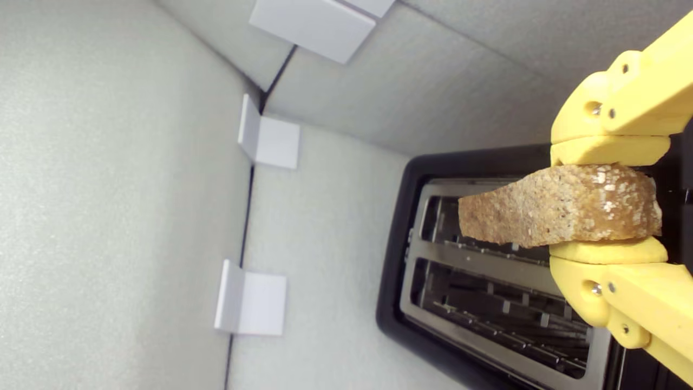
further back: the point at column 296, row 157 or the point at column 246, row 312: the point at column 296, row 157
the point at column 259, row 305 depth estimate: 47.6 cm
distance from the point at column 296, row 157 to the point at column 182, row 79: 18.8 cm
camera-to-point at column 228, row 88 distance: 47.2 cm
